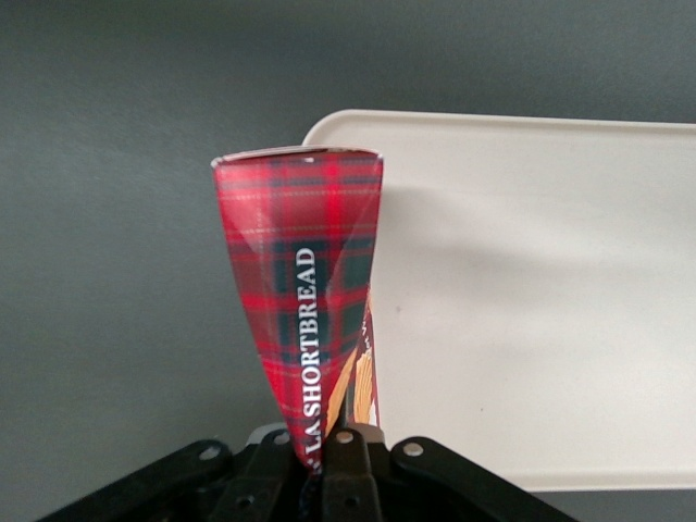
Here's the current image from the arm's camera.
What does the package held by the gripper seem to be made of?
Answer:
It seems to be made of thin printed cardboard.
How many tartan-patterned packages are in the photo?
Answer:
There is one tartan-patterned package.
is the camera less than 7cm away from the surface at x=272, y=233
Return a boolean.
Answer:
False
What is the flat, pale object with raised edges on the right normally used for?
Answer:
Holding or carrying things
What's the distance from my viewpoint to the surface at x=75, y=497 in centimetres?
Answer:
30.4cm
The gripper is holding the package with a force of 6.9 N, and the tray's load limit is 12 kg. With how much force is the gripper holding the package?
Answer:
The gripper is holding the package with a force of 6.9 N.
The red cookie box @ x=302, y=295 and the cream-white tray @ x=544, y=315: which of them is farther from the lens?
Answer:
The cream-white tray
